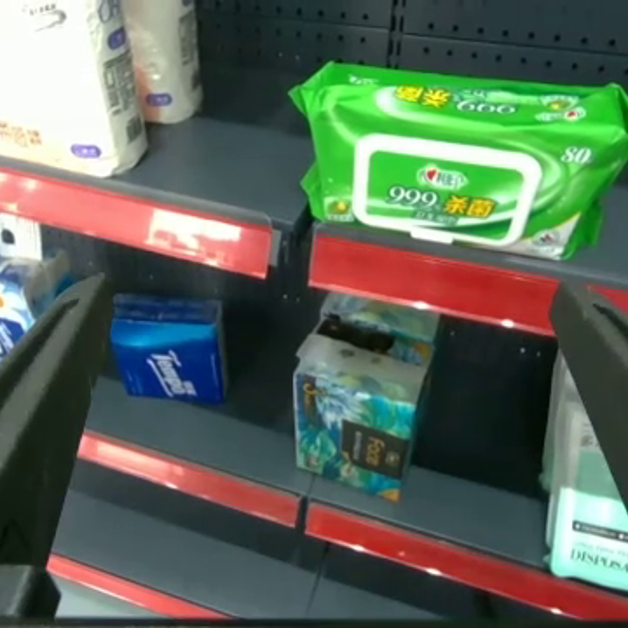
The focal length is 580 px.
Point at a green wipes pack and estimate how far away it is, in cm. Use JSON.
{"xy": [468, 157], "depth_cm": 35.1}
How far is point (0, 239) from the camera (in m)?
0.745
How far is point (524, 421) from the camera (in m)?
0.799
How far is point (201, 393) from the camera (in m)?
0.796
